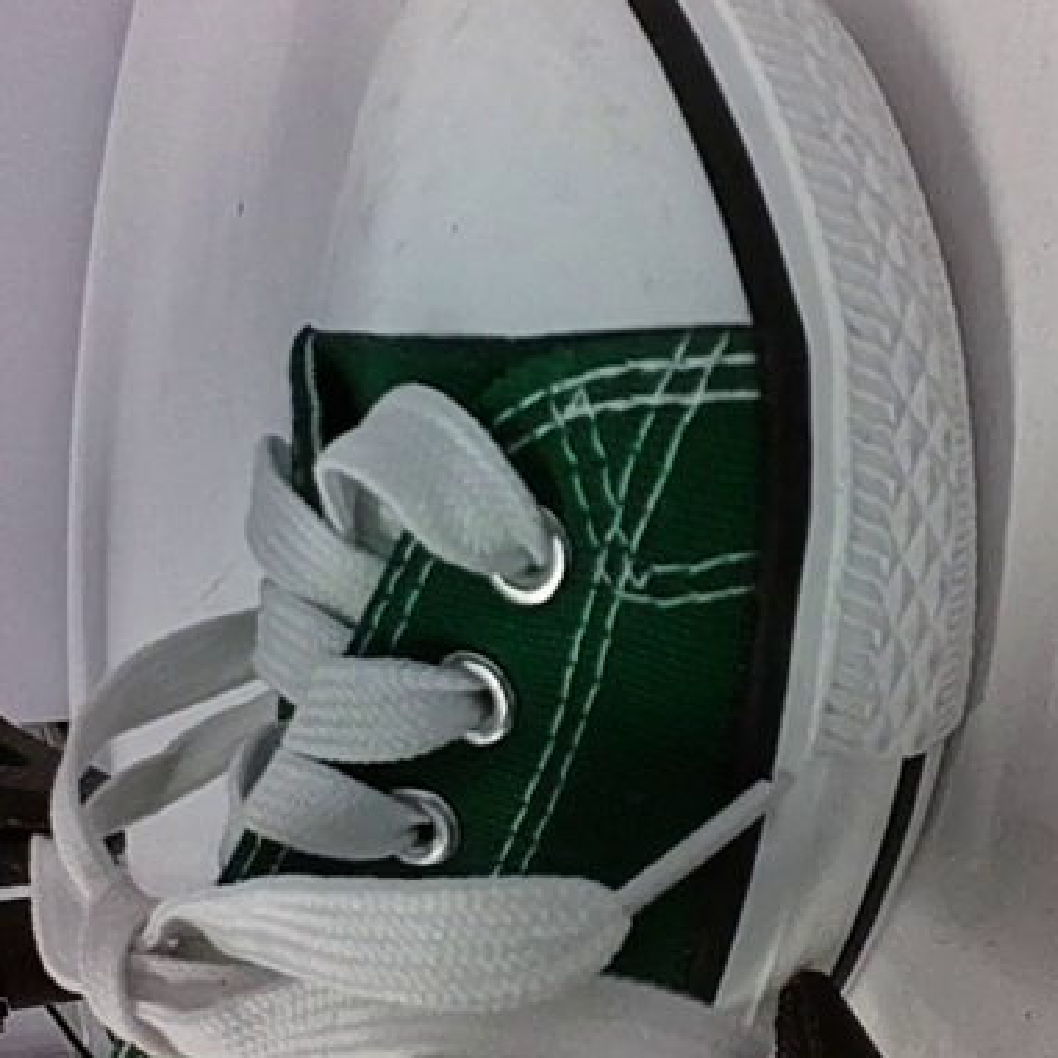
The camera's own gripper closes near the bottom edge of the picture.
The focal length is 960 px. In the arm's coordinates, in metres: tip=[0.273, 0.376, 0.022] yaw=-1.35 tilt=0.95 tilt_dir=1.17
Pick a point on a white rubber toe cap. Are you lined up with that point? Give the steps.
White rubber toe cap: pixel (529, 192)
Going straight down, the gripper lands at: (666, 1007)
Gap right in the image: about 0.001 m
Gap up in the image: about 0.082 m
Image right, in the arm's axes = (cos(yaw), sin(yaw)) = (cos(-1.35), sin(-1.35)) = (0.219, -0.976)
Image up, in the arm's axes = (-sin(yaw), cos(yaw)) = (0.976, 0.219)
Move = gap right * image right + gap up * image up = 0.001 * (0.219, -0.976) + 0.082 * (0.976, 0.219) = (0.080, 0.017) m
New position = tip + move = (0.273, 0.376) + (0.080, 0.017) = (0.353, 0.393) m
Distance to move = sqrt(0.080^2 + 0.017^2) = 0.082 m
Lined up (within 0.02 m)? 0.082 >= 0.02, so no
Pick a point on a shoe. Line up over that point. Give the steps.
Shoe: pixel (601, 653)
Going straight down, the gripper lands at: (666, 1007)
Gap right in the image: about 0.003 m
Gap up in the image: about 0.039 m
Image right, in the arm's axes = (cos(yaw), sin(yaw)) = (cos(-1.35), sin(-1.35)) = (0.219, -0.976)
Image up, in the arm's axes = (-sin(yaw), cos(yaw)) = (0.976, 0.219)
Move = gap right * image right + gap up * image up = 0.003 * (0.219, -0.976) + 0.039 * (0.976, 0.219) = (0.039, 0.006) m
New position = tip + move = (0.273, 0.376) + (0.039, 0.006) = (0.312, 0.382) m
Distance to move = sqrt(0.039^2 + 0.006^2) = 0.039 m
Already lined up (within 0.02 m)? 0.039 >= 0.02, so no
